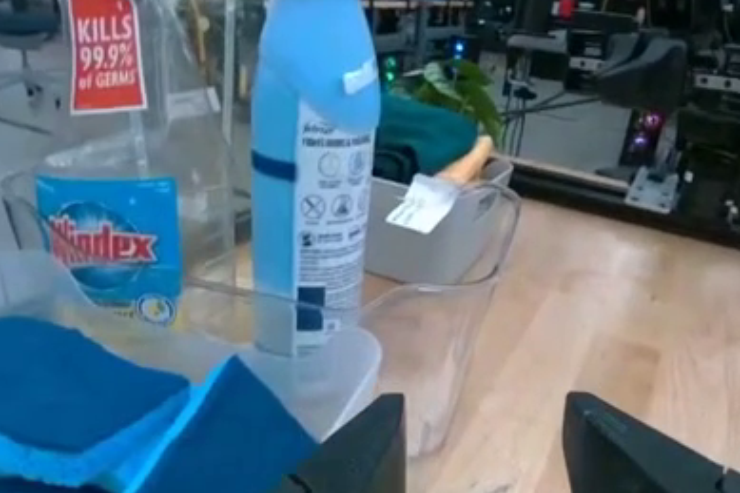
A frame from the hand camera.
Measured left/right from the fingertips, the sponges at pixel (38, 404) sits 150 millimeters to the left.
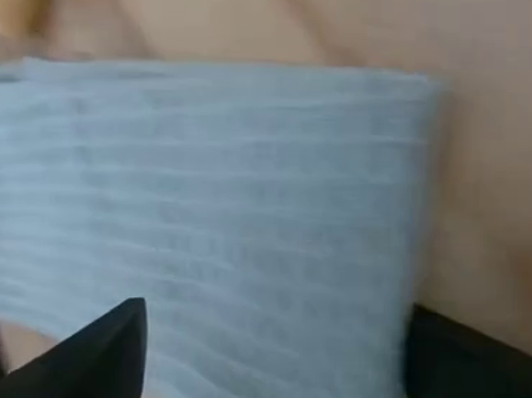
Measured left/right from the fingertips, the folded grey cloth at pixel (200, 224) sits 20 millimeters to the left.
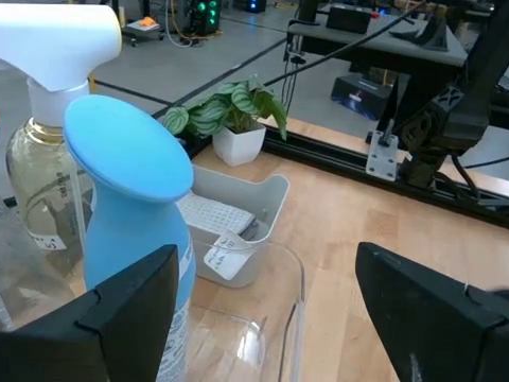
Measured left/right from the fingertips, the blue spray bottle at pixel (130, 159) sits 51 millimeters to the left.
